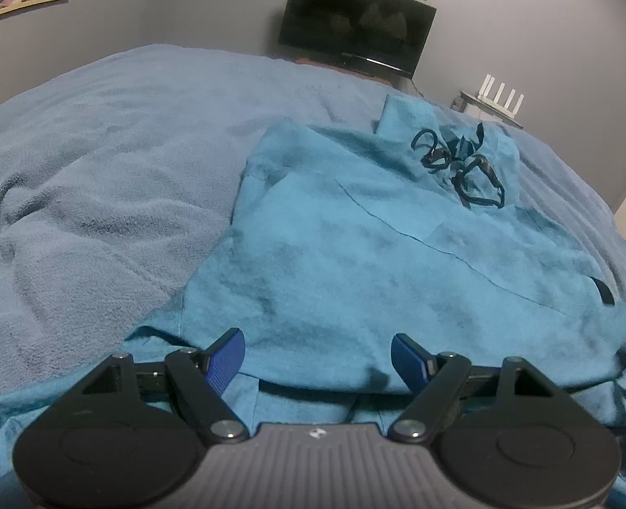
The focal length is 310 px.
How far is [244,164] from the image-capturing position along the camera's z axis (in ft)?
1.089

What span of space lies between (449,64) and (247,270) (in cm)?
188.5

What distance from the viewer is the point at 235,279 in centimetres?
18.6

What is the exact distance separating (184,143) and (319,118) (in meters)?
0.247

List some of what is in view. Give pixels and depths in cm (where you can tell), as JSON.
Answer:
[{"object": "white router", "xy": [495, 105], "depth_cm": 148.3}, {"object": "dark TV", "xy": [355, 31], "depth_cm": 134.2}, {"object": "blue-grey fleece blanket", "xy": [101, 173], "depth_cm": 25.2}, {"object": "large teal hoodie", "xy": [372, 277]}]

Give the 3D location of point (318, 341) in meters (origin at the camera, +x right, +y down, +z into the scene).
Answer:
(0.003, 0.046, 0.161)

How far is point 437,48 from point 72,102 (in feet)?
5.882

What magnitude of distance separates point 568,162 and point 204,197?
94.20 inches

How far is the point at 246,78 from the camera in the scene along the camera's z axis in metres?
0.586

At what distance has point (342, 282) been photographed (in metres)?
0.196

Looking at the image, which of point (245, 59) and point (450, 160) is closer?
point (450, 160)

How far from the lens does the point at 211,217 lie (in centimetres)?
24.9

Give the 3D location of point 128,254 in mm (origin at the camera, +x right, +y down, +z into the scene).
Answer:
(-133, -1, 195)

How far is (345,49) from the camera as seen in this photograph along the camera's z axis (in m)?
1.427

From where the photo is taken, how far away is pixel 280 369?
14.9 centimetres

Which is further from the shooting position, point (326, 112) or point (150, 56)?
point (150, 56)

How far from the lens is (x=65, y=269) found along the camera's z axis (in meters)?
0.164

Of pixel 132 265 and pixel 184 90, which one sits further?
pixel 184 90
